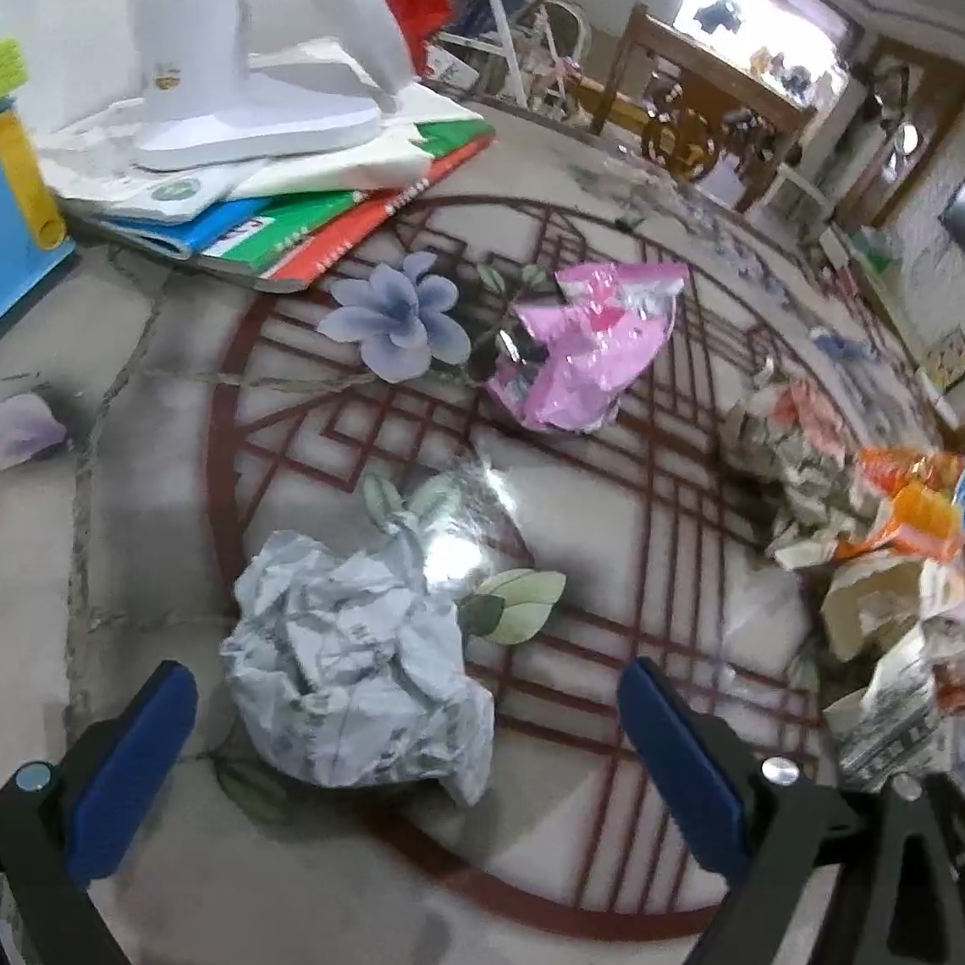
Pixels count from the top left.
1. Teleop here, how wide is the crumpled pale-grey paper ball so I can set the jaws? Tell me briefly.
56 millimeters or so.
